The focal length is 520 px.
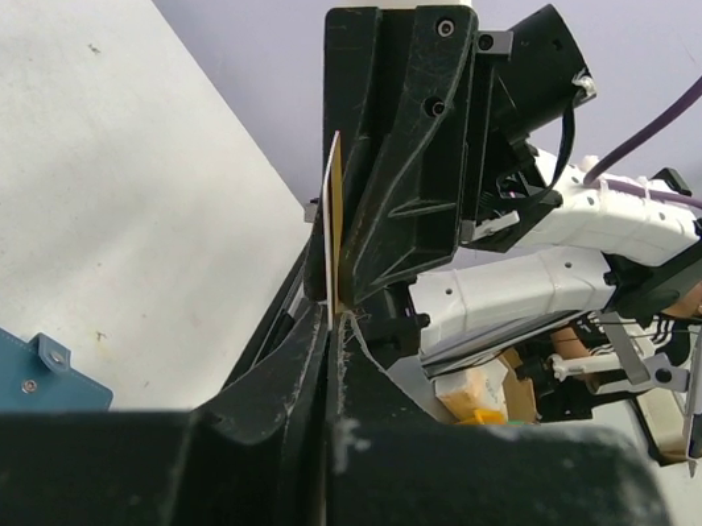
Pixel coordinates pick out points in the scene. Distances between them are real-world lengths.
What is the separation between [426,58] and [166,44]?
1.822 feet

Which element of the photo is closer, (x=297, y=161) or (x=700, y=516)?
(x=297, y=161)

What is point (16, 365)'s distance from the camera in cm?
29.6

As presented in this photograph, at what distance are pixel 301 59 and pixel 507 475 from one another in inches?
29.08

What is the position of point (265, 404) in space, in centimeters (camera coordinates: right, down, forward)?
(-1.3, 2.2, 8.1)

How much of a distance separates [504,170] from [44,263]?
0.32 m

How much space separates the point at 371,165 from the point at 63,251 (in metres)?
0.29

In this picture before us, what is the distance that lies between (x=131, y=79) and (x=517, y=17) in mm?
478

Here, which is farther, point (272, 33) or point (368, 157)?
point (272, 33)

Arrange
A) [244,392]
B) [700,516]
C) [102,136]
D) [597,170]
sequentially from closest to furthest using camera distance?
1. [244,392]
2. [597,170]
3. [102,136]
4. [700,516]

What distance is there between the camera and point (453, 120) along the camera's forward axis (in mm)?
207

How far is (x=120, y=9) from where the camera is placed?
0.59 metres

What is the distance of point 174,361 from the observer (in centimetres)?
42.4

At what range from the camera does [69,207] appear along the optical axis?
0.40 meters

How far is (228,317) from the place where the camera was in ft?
1.67

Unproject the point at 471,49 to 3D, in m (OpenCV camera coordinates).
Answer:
(0.048, -0.084, 0.203)

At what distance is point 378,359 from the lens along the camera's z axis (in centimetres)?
51.2

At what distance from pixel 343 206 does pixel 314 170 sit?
0.61m

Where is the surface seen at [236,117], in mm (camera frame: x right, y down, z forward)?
(-159, -202, 719)

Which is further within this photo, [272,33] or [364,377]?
[272,33]

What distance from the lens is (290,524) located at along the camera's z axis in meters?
0.06

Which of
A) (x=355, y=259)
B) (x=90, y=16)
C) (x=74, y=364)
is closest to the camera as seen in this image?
(x=355, y=259)

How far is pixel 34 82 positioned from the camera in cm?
43.2
